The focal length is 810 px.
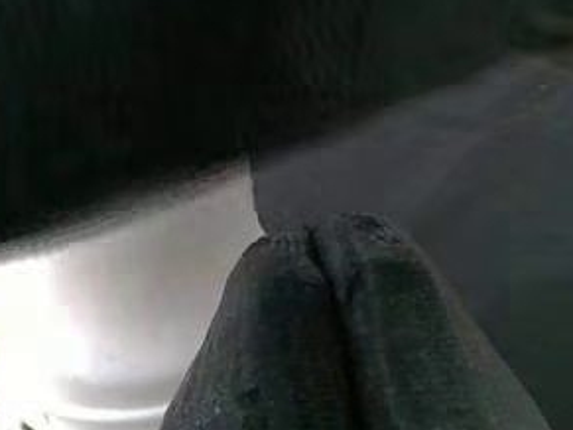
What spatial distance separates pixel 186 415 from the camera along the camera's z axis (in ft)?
0.227

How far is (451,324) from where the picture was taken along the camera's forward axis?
0.072 meters

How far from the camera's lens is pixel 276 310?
7.4 centimetres

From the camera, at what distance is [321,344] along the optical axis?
7.1 centimetres

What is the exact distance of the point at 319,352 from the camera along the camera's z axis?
70 millimetres

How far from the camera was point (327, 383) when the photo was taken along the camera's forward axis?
67mm

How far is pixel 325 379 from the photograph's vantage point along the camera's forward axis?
0.067 m

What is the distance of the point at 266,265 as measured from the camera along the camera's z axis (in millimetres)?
83
